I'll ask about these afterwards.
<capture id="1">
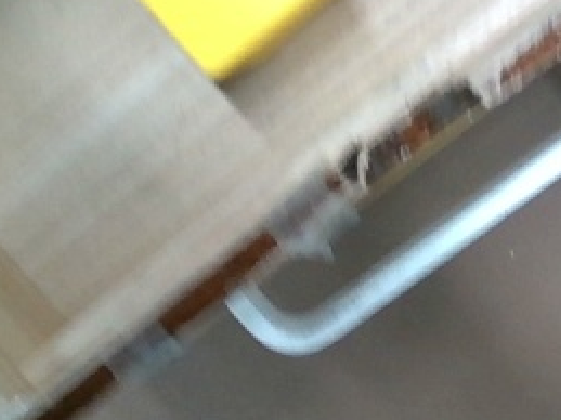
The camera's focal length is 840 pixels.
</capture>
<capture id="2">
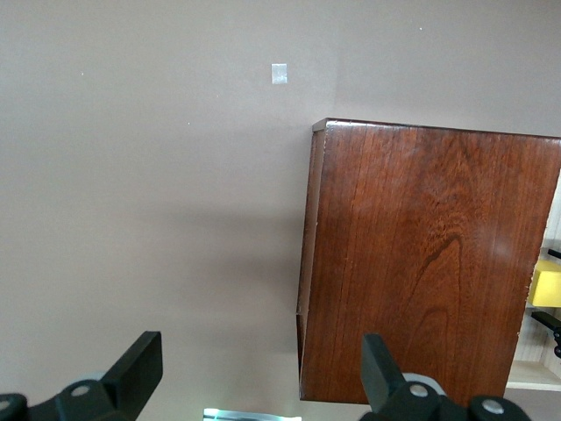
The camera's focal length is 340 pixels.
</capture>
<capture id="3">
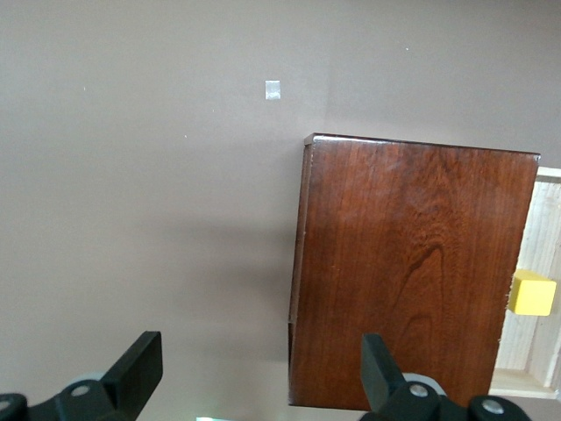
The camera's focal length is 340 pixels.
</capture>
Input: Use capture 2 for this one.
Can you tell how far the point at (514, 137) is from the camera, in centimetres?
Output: 35.4
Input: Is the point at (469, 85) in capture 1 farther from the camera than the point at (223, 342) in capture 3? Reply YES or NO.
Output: NO
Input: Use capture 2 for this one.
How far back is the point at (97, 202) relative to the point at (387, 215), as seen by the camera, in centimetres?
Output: 21.1
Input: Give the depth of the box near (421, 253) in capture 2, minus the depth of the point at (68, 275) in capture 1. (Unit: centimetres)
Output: 6.6
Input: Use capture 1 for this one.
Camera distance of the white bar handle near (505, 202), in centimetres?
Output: 25.0
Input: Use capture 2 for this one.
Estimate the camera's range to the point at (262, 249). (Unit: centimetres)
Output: 59.8
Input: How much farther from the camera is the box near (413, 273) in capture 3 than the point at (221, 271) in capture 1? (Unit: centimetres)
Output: 16.8
